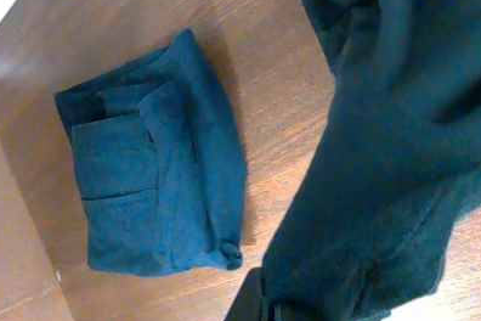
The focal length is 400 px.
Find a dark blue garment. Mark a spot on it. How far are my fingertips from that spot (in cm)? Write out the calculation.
Where the fingertips would meet: pixel (273, 287), depth ≈ 9.5 cm
Dark blue garment: pixel (147, 116), depth ≈ 42.5 cm
Ahead = object depth − fingertip depth = 42.5 − 9.5 = 33.0 cm
Right of the fingertips ≈ -13.9 cm
Down from the fingertips ≈ -6.8 cm
Total distance = √(ahead² + right² + down²) = √(33.0² + (-13.9)² + (-6.8)²) = 36.4 cm
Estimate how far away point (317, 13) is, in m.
0.361
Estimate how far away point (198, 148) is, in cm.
42.9
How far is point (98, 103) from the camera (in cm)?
50.0
